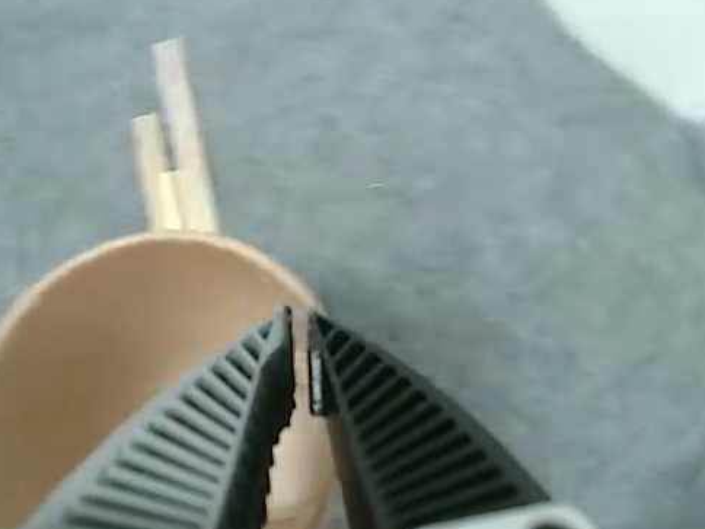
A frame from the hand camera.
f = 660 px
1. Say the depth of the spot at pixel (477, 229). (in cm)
I'd estimate 26.9 cm.
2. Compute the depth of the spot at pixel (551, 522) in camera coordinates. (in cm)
Approximately 7.8 cm.
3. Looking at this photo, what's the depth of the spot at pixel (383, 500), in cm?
The camera is 8.8 cm from the spot at pixel (383, 500).
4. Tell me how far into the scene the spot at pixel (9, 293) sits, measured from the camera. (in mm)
The spot at pixel (9, 293) sits about 216 mm away.
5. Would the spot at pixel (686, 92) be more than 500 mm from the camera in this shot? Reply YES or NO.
NO
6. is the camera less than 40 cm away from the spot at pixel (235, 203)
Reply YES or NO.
YES
